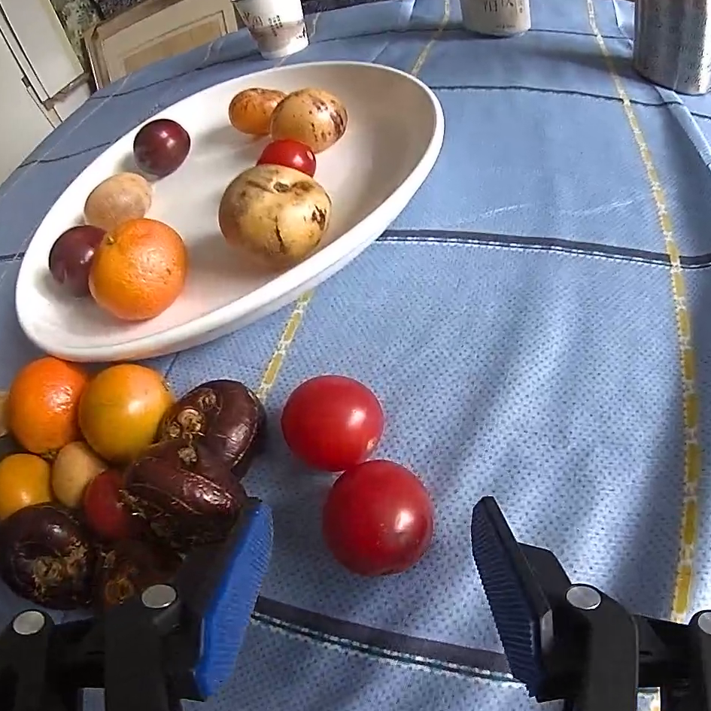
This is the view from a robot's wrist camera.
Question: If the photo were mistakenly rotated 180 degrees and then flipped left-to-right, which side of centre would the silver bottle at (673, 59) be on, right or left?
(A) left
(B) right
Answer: B

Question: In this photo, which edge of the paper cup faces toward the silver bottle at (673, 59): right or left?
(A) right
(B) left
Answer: A

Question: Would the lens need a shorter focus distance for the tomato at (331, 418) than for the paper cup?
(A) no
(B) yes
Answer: B

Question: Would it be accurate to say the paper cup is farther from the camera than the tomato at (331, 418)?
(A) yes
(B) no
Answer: A

